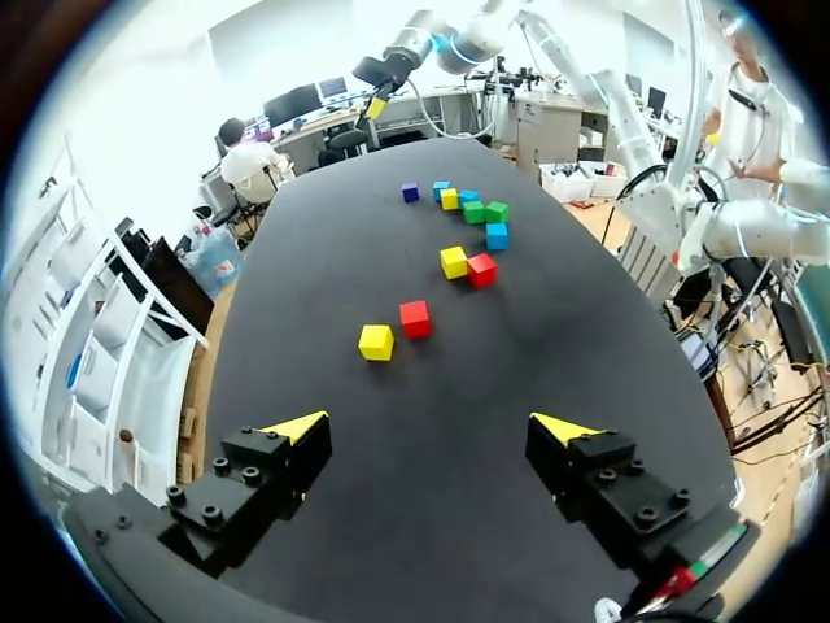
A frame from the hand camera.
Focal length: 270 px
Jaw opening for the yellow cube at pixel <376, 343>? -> Approximately 3.8 centimetres.
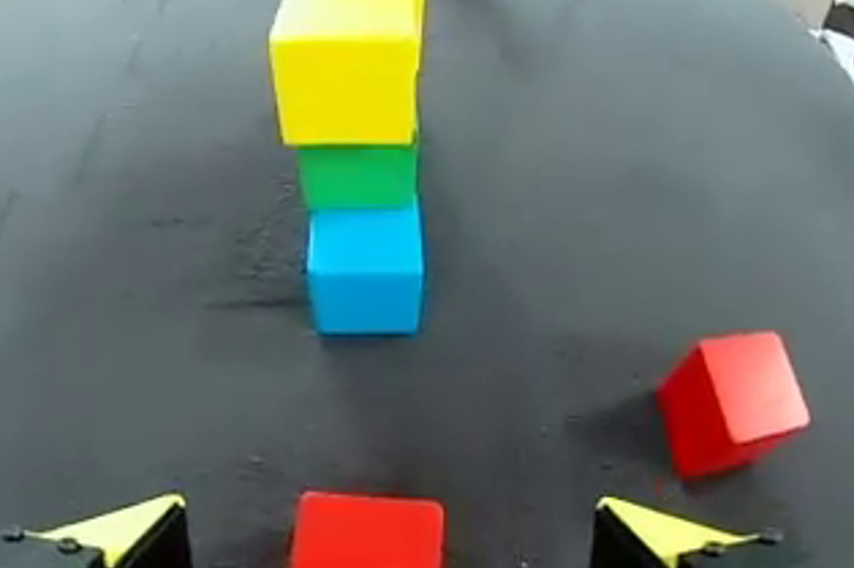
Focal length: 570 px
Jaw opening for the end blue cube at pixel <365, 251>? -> Approximately 3.0 centimetres.
